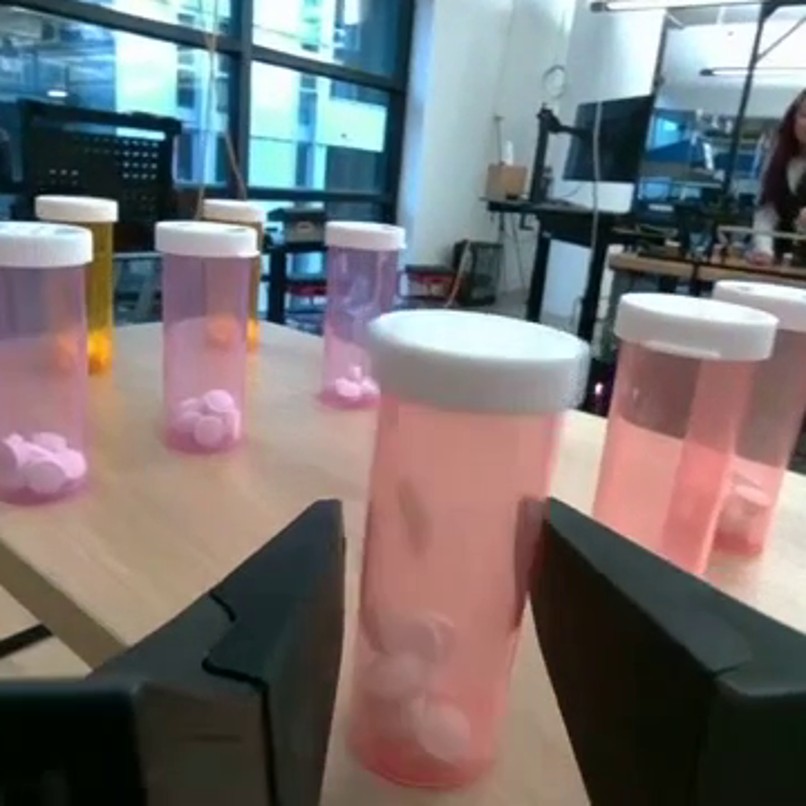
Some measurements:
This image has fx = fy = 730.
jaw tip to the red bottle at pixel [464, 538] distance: 0.022 meters
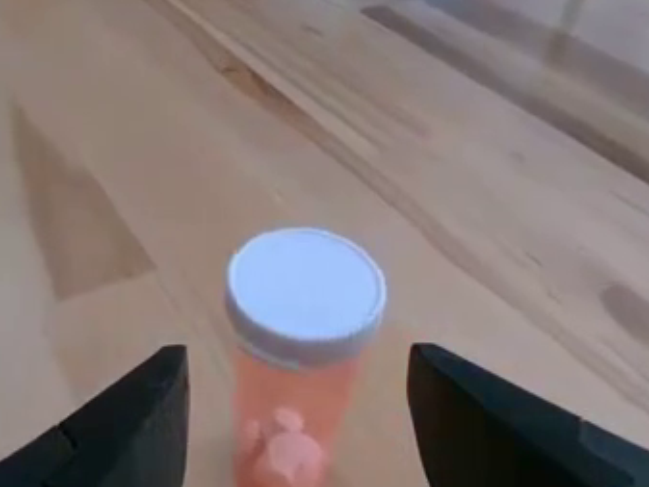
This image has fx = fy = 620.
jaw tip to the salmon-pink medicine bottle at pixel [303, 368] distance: 0.011 meters
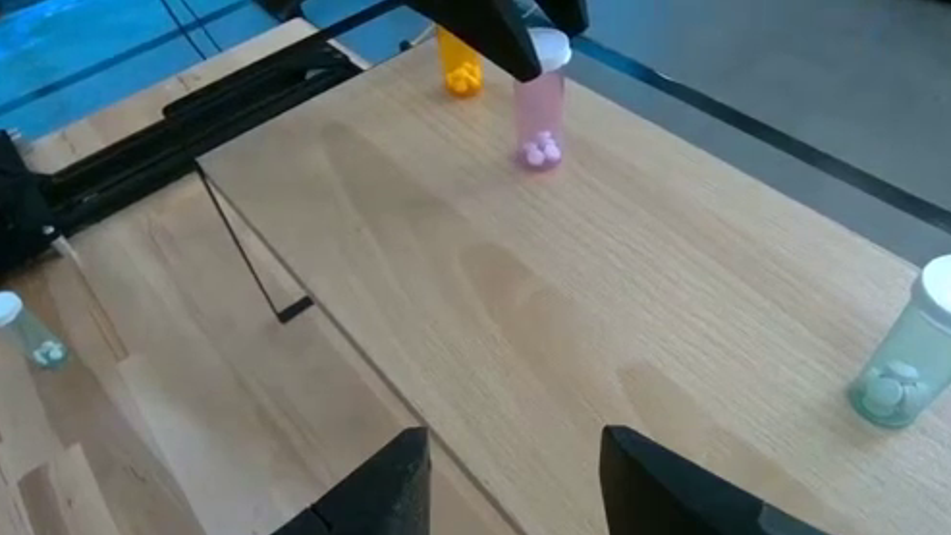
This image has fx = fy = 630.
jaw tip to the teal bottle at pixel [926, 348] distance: 0.151 meters
